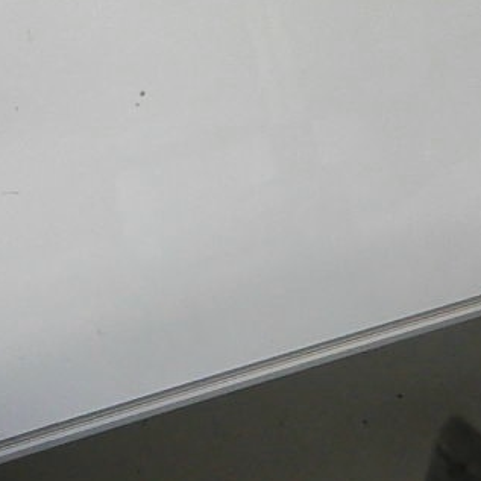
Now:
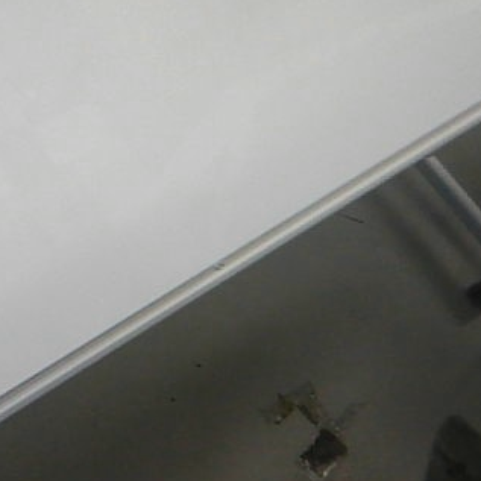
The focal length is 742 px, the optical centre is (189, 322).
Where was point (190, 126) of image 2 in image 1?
out of view
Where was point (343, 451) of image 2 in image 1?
out of view
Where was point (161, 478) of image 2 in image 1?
out of view
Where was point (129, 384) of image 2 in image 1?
[326, 395]
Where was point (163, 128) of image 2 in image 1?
out of view
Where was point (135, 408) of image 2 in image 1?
[326, 420]
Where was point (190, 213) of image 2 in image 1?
out of view
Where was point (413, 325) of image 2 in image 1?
out of view
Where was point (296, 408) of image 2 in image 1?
out of view
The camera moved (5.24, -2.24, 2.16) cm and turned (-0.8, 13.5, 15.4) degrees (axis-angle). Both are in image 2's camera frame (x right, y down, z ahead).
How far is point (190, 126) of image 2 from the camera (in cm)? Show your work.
Same point in image 1: out of view, so can't triangulate
Depth ≈ 40.3 cm
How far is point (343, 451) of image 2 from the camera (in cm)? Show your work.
Same point in image 1: out of view, so can't triangulate
Depth ≈ 112.5 cm
